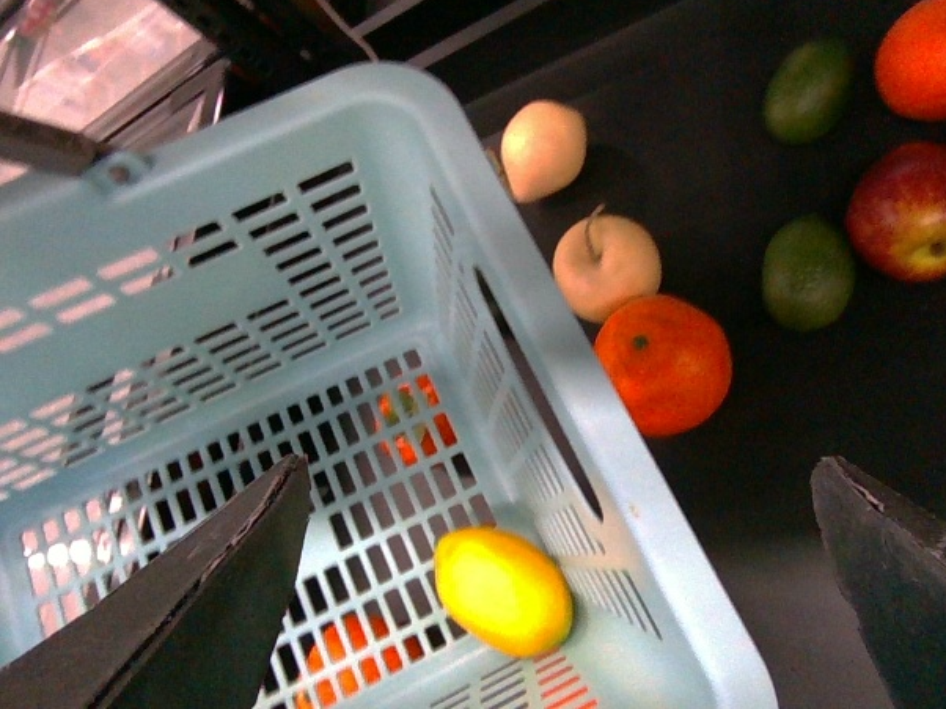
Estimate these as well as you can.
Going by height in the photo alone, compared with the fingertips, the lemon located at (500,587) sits lower.
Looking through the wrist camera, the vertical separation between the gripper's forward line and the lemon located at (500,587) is 20.5 centimetres down.
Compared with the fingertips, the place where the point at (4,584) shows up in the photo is lower.
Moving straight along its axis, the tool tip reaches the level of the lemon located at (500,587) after 14.1 centimetres.
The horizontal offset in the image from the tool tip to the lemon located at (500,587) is 1.0 centimetres left.
